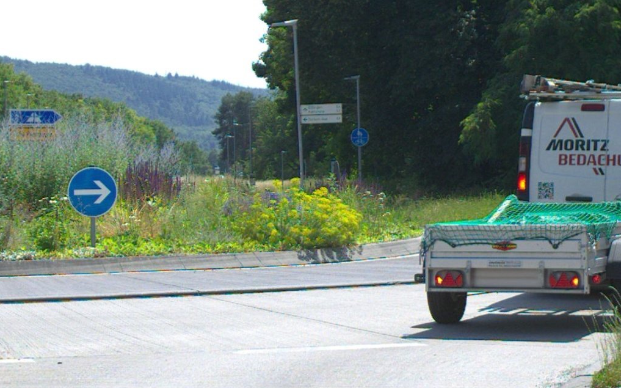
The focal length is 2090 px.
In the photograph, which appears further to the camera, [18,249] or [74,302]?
[18,249]

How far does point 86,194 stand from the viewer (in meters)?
25.1

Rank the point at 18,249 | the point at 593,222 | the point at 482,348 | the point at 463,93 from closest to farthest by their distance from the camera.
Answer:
the point at 482,348 < the point at 593,222 < the point at 18,249 < the point at 463,93

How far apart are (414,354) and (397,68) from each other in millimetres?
60008

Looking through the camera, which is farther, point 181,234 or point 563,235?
point 181,234

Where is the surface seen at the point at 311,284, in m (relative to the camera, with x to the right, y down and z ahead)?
(0.01, 0.93, 21.69)

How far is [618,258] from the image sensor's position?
17.1m

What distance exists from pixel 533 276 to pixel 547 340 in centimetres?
52

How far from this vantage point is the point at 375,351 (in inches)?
623

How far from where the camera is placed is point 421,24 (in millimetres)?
72650

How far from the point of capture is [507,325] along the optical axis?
17756 mm

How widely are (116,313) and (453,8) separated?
53.8m

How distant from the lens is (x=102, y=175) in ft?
82.5

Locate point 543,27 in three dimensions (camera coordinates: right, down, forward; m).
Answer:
(7.06, -5.02, 63.53)

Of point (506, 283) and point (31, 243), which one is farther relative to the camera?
point (31, 243)

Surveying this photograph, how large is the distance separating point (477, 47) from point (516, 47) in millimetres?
1452

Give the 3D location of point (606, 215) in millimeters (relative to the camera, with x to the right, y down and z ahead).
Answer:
(2530, 188, 17915)

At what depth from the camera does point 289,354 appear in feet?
51.3

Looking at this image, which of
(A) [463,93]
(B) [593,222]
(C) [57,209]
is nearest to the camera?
(B) [593,222]

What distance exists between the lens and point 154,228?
24933mm

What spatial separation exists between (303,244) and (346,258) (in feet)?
1.82

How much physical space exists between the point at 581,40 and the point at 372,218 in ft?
126

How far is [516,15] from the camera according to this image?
7170 cm
